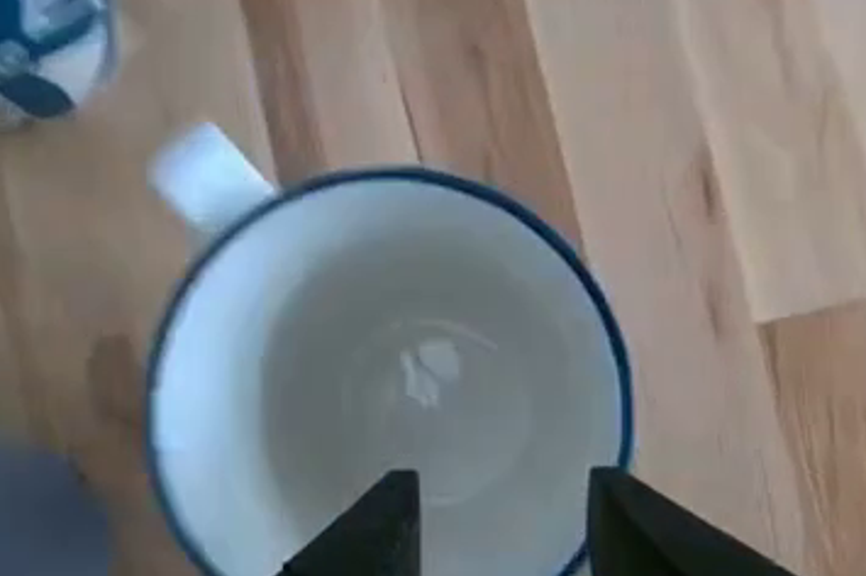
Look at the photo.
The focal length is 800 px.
- the mug at x=389, y=338 along-axis distance ahead of gripper: 2 inches
